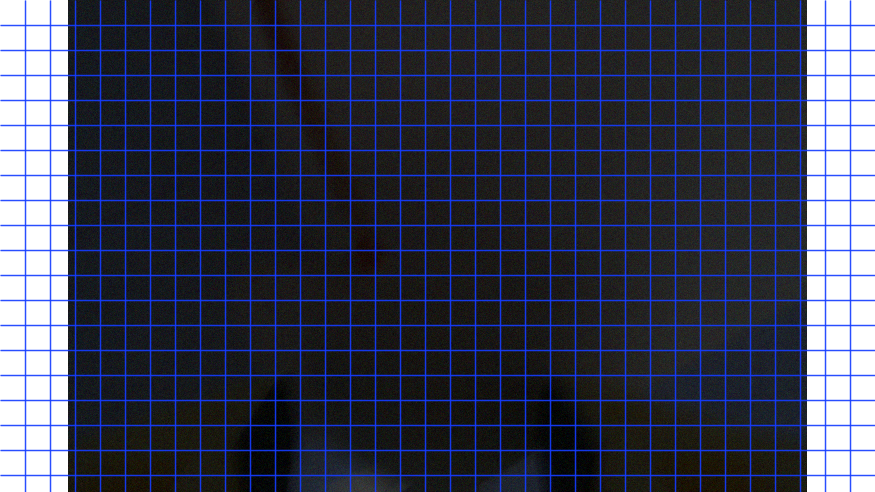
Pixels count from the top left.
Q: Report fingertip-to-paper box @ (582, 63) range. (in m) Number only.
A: 0.073
